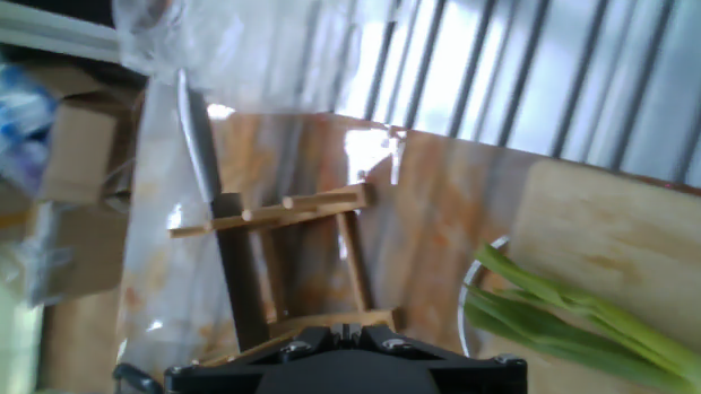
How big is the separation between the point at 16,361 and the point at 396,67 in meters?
2.370

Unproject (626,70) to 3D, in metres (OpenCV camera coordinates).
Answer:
(0.192, -0.088, 0.353)

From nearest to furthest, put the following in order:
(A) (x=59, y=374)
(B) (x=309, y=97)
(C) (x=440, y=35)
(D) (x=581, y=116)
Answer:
(D) (x=581, y=116)
(C) (x=440, y=35)
(B) (x=309, y=97)
(A) (x=59, y=374)

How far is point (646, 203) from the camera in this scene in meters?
0.333

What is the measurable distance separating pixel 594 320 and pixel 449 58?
224 mm

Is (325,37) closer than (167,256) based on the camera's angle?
Yes

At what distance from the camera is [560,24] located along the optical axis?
0.372 metres

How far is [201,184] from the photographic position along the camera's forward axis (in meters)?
0.429

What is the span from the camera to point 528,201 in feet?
1.215

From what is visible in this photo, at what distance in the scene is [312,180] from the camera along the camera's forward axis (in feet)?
1.587

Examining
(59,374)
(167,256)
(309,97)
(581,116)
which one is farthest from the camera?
(59,374)

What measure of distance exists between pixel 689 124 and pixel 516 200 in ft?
0.401

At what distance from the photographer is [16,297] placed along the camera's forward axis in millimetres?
1611

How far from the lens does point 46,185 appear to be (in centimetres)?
137.9

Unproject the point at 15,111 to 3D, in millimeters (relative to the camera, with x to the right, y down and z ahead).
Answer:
(-843, -216, 1297)

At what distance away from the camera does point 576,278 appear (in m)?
0.357

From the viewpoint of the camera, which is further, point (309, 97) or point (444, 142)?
point (309, 97)

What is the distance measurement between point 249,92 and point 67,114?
1.109 meters

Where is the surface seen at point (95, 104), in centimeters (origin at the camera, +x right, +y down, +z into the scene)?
(-70.7, -25.7, 142.9)

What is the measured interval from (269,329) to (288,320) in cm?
2.0

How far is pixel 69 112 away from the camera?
1345 millimetres

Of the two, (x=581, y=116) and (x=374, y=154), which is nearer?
(x=581, y=116)

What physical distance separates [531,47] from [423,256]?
186 mm
